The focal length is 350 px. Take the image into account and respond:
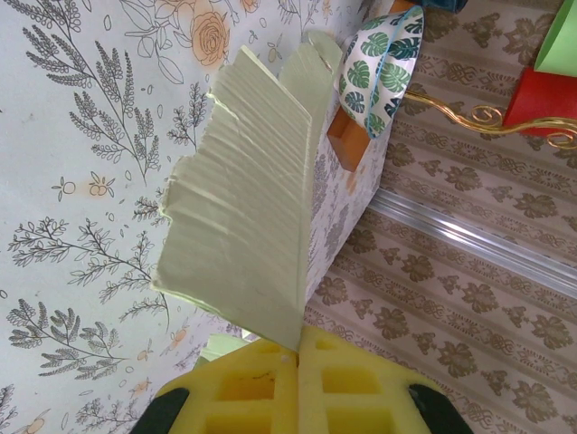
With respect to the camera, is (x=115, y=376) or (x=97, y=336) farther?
(x=115, y=376)

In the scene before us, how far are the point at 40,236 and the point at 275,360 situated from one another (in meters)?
0.136

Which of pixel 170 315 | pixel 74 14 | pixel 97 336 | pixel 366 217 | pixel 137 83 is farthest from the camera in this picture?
pixel 366 217

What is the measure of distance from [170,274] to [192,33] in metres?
0.152

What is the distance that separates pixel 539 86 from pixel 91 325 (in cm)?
53.2

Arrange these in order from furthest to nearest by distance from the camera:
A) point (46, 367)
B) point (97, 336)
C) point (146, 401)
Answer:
point (146, 401)
point (97, 336)
point (46, 367)

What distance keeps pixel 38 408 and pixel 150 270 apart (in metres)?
0.094

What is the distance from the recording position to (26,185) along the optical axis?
141 mm

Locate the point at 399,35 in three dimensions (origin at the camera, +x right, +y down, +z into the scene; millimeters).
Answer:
(111, -182, 351)

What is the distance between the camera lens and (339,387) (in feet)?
0.237

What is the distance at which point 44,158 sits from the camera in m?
0.142

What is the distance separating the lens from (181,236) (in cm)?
7.8

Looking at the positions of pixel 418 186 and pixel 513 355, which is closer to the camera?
pixel 513 355

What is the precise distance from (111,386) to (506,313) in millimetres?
724

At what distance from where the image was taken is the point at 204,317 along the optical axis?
12.97 inches

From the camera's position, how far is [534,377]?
0.626 meters

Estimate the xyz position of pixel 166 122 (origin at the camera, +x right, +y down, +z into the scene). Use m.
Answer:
(-0.065, -0.051, 0.190)

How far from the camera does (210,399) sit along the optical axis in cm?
6.1

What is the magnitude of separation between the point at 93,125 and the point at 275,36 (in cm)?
14.1

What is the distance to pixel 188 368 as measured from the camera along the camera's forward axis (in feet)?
1.132

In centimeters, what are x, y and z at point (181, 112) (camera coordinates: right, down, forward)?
(-5.9, -5.8, 19.6)

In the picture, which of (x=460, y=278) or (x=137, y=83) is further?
(x=460, y=278)

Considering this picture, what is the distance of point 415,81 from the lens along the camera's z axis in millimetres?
589
